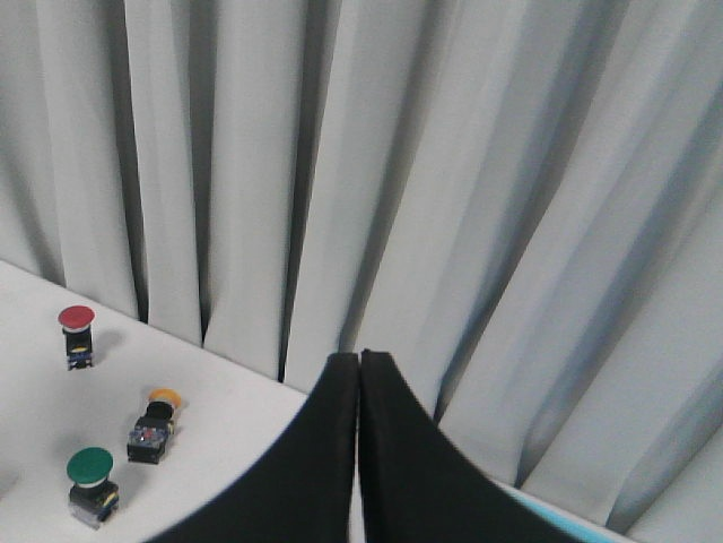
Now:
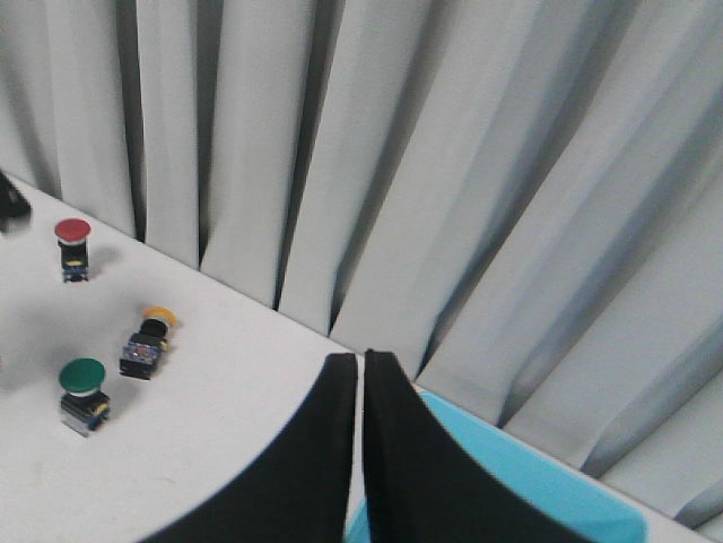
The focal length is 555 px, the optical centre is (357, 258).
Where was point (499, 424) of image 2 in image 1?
[516, 485]
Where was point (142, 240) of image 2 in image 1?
[145, 321]
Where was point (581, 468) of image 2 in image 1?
[605, 524]
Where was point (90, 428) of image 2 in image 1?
[100, 519]
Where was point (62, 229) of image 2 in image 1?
[66, 316]
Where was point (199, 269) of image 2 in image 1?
[202, 347]
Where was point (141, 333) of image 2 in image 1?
[147, 416]
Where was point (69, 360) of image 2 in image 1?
[77, 450]
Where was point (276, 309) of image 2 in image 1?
[281, 381]
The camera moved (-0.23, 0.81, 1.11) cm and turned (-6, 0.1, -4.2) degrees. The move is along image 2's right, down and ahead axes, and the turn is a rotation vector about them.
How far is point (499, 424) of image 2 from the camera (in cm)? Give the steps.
Same point in image 1: (516, 485)
Lens distortion: small
With the camera's turn undone = (516, 485) rotated by (6, -0.1, 4.2) degrees = (495, 430)
Disparity in y = 430 - 424 = 6 px, too small to triangulate
Estimated depth ≈ 71.7 cm
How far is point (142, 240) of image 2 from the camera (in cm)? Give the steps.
Same point in image 1: (145, 321)
Lens distortion: small
With the camera's turn undone = (145, 321) rotated by (6, -0.1, 4.2) degrees = (143, 247)
Disparity in y = 247 - 240 = 7 px, too small to triangulate
Estimated depth ≈ 79.4 cm
